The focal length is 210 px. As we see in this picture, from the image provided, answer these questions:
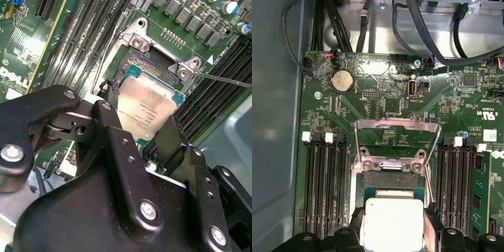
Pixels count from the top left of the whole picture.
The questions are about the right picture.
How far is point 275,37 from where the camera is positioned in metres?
0.156

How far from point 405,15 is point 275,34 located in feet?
0.437

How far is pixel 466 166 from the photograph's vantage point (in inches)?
7.65

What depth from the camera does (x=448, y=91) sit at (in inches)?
7.97

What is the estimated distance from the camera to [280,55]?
0.543 feet

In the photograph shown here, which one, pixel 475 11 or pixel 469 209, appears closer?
pixel 469 209

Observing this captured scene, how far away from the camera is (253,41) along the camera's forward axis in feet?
0.427

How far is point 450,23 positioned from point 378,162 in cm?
16.3

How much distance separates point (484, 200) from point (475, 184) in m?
0.019

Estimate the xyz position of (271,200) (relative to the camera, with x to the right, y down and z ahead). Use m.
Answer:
(-0.083, 0.058, 0.162)

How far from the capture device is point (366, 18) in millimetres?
220

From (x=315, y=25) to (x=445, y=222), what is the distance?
0.240 metres

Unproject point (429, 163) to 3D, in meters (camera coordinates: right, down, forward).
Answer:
(0.049, 0.037, 0.198)

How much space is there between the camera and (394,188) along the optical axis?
6.30 inches

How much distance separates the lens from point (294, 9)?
183mm

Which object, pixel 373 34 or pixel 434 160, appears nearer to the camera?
pixel 434 160

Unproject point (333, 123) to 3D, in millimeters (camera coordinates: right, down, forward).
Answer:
(-43, -3, 203)

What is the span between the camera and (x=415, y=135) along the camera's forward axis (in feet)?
0.659

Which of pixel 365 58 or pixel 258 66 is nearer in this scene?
pixel 258 66

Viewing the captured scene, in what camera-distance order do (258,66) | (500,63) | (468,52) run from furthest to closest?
(468,52) → (500,63) → (258,66)

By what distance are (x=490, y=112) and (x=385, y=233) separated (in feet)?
0.487

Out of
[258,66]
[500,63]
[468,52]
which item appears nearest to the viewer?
[258,66]

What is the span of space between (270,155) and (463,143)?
0.163 meters
